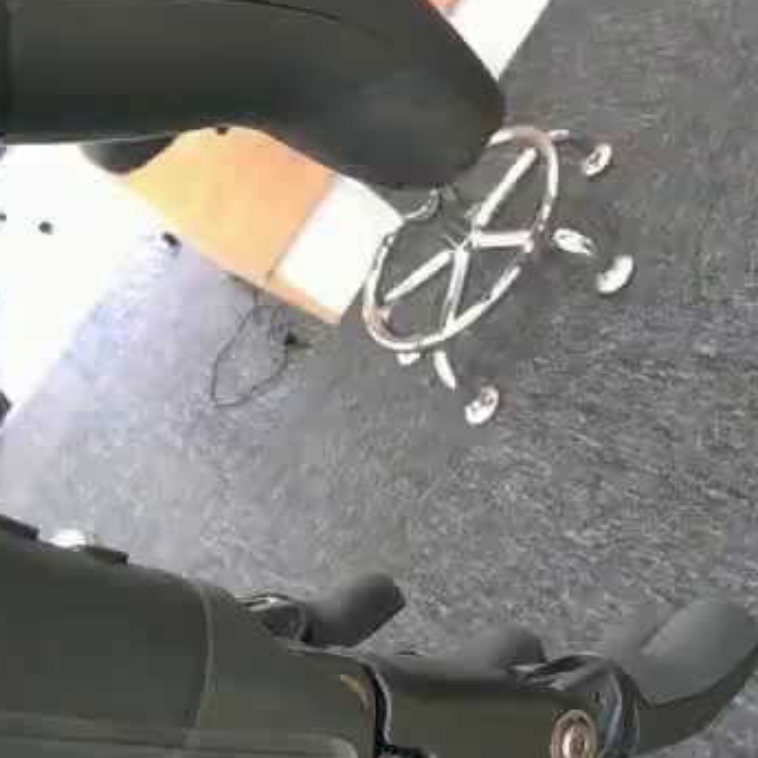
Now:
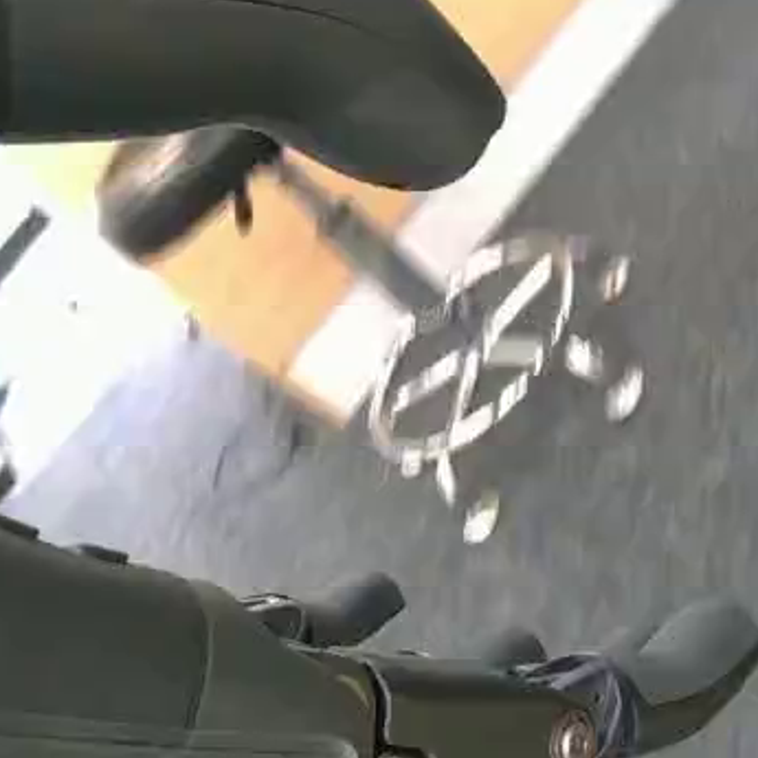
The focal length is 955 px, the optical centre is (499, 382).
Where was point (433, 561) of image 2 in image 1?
[435, 447]
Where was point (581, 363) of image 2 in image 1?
[570, 239]
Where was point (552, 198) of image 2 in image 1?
[530, 82]
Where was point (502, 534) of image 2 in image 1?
[502, 414]
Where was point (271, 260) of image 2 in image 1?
[248, 165]
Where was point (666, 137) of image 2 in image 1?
[641, 9]
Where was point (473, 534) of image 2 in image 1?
[474, 416]
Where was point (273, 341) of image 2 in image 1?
[256, 246]
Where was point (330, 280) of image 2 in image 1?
[310, 180]
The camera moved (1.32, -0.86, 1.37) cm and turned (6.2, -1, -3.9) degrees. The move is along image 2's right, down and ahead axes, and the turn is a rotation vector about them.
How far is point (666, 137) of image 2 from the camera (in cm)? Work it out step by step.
In image 1: (641, 9)
Lens distortion: small
With the camera's turn undone = (641, 9) rotated by (-6.2, 1, 3.9) degrees = (674, 133)
Parallax in x = 674 - 666 = 8 px, too small to triangulate
Depth by eye: about 119.6 cm
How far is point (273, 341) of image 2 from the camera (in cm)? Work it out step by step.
In image 1: (256, 246)
Lens distortion: small
With the camera's turn undone = (256, 246) rotated by (-6.2, 1, 3.9) degrees = (282, 335)
Parallax in x = 282 - 273 = 9 px, too small to triangulate
Depth by eye: about 140.6 cm
